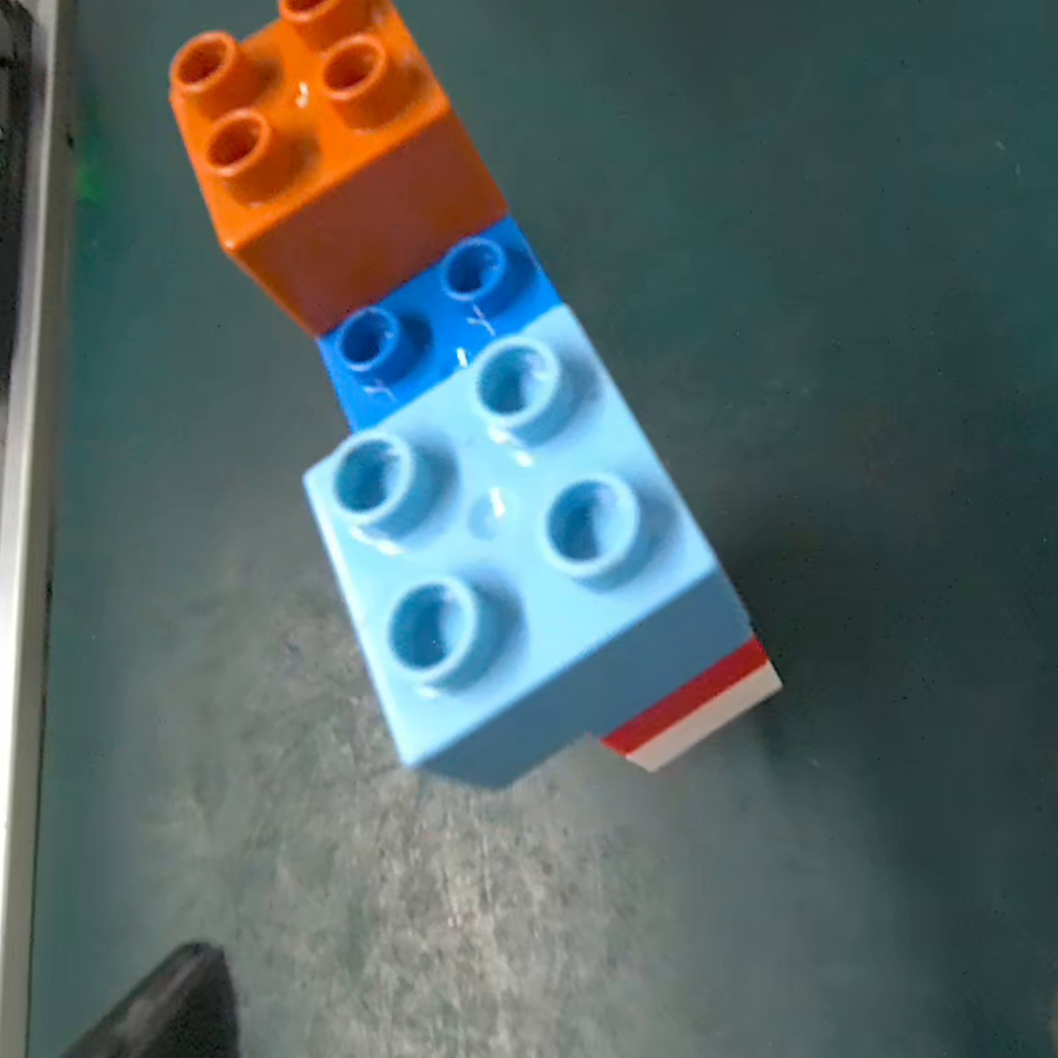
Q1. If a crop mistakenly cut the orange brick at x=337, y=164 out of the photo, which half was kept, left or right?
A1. right

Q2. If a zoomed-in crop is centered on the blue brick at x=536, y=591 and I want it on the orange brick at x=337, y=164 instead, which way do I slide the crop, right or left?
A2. left

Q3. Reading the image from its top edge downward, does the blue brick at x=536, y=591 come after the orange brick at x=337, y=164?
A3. yes

